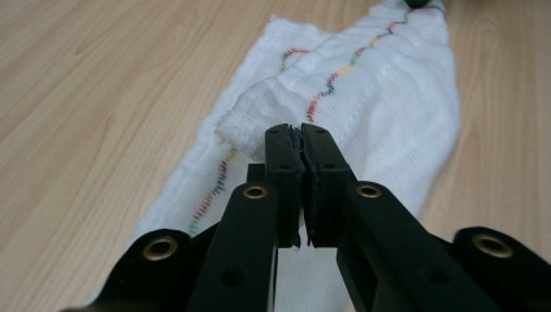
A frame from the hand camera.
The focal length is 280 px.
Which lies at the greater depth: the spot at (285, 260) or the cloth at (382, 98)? the cloth at (382, 98)
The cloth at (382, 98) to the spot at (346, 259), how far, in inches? about 5.1in
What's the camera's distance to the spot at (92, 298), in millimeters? about 144mm
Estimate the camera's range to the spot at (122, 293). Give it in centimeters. about 5.0cm
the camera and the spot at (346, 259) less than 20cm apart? yes
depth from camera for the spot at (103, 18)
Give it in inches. about 9.4in
